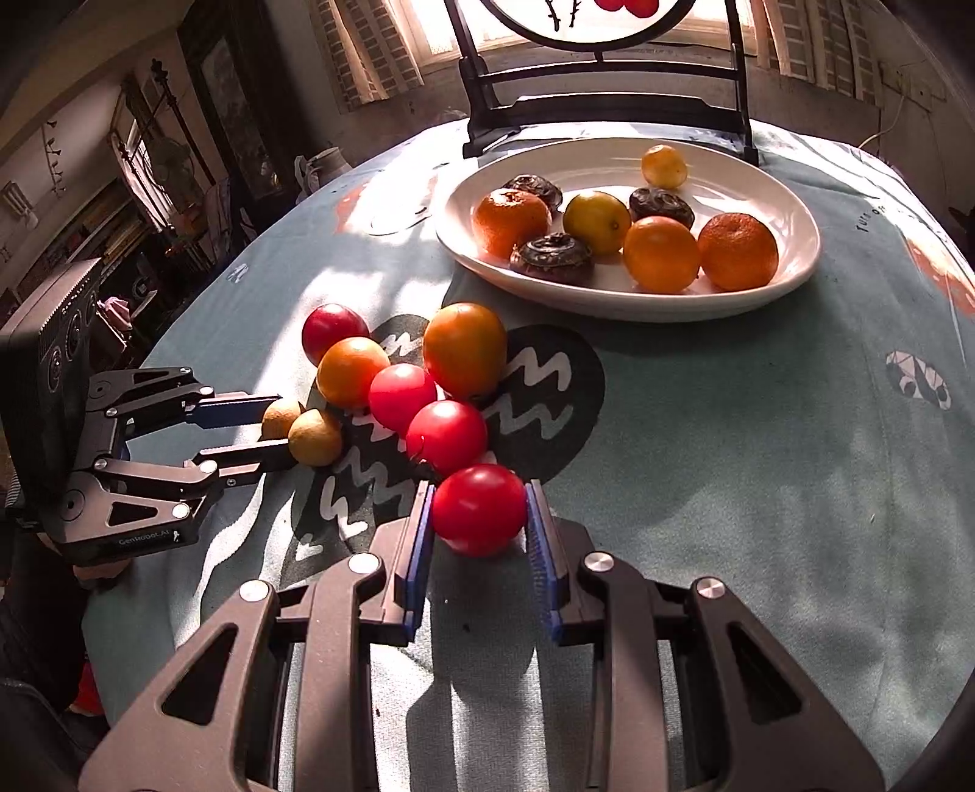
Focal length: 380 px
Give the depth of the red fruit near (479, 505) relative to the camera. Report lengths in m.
About 0.106 meters from the camera.

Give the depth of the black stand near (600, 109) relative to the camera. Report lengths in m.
About 0.346 meters from the camera.

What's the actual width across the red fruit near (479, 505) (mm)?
Looks like 30 millimeters.

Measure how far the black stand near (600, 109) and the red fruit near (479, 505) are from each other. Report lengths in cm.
The distance is about 47.8 centimeters.

